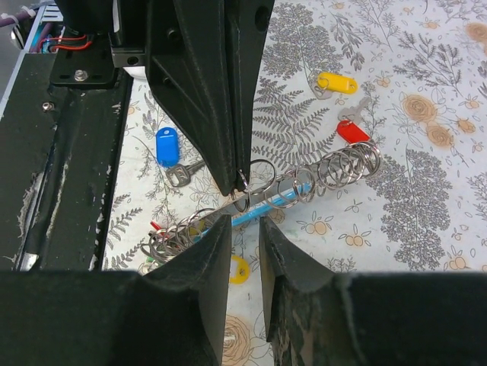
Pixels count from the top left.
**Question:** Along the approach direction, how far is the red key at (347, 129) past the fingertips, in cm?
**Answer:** Around 17.4 centimeters.

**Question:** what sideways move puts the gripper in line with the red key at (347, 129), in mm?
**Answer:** Right 110 millimeters.

